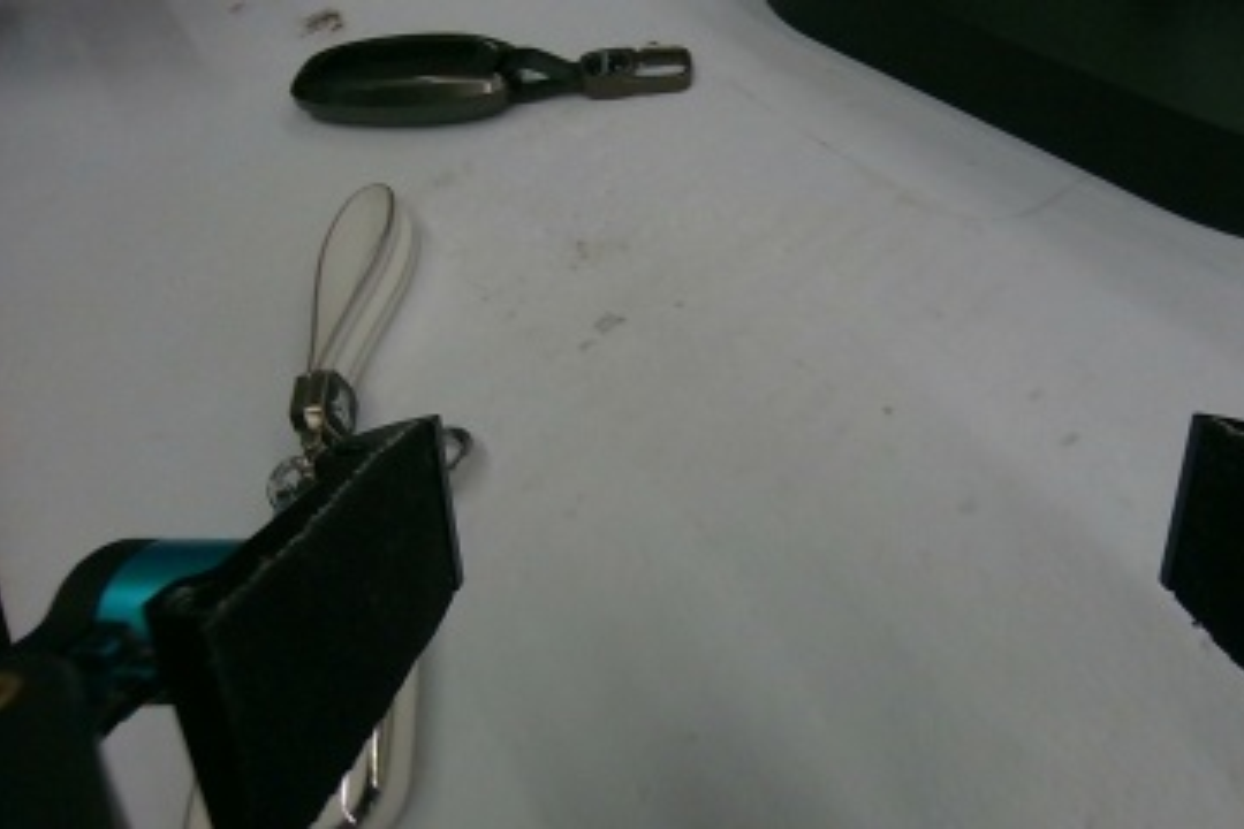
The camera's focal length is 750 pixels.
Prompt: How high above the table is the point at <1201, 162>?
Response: Its height is 1.8 cm.

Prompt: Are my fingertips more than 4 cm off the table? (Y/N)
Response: Y

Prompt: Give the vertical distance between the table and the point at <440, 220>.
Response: Its height is 0.0 cm.

